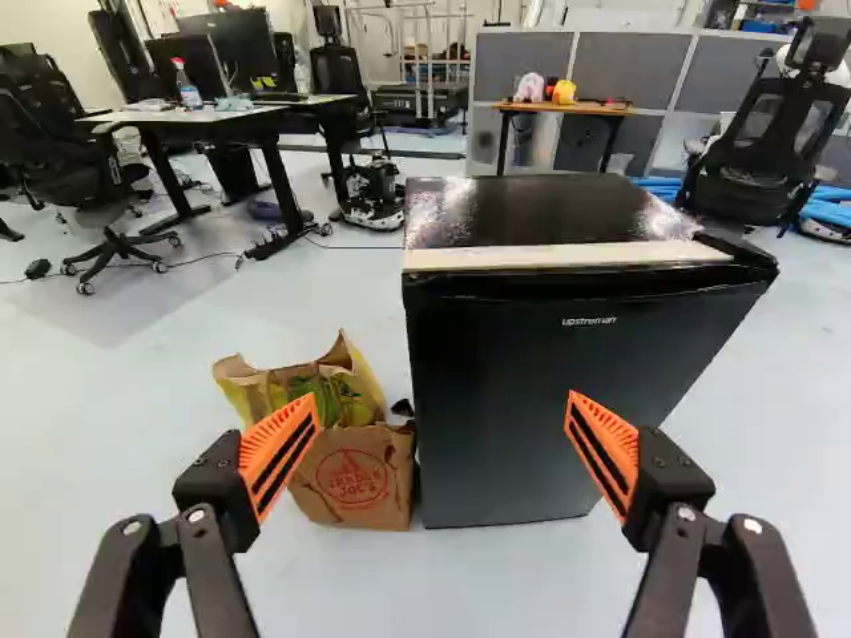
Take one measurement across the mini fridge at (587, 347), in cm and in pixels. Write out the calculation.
Actual span: about 43.8 cm
Edge pixels: (410, 355), (725, 341)
Span in pixels = sqrt((725 - 410)^2 + (355 - 341)^2) = 315 px
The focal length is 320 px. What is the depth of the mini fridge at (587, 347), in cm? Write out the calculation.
Depth = focal length * actual span / span in pixels = 320 * 43.8 / 315 = 44.5 cm
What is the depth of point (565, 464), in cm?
65.1
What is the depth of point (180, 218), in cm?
248.6
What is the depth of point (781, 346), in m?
1.366
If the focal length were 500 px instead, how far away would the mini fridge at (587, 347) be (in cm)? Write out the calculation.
Depth = focal length * actual span / span in pixels = 500 * 43.8 / 315 = 69.5 cm
